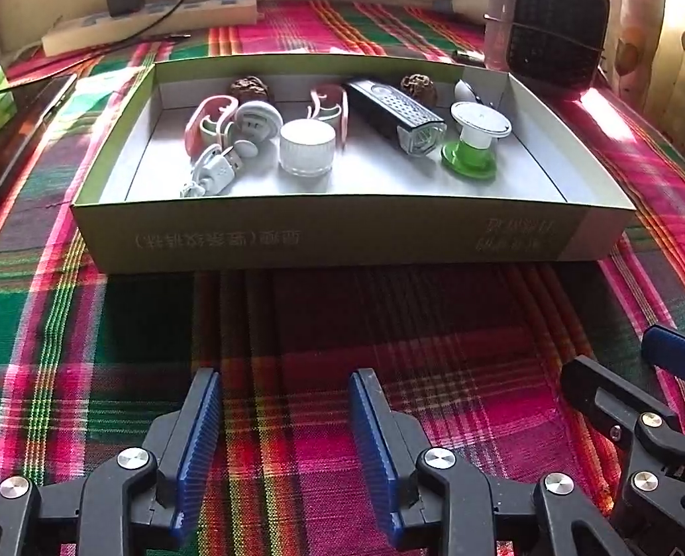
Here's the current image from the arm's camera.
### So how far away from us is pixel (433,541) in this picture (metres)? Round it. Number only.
0.06

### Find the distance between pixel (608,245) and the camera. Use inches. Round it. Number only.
7

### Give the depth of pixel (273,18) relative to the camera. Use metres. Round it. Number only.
0.40

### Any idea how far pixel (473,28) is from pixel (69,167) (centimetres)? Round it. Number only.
52

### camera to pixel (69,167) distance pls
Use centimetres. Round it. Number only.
19

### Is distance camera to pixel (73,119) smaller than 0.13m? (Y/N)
N

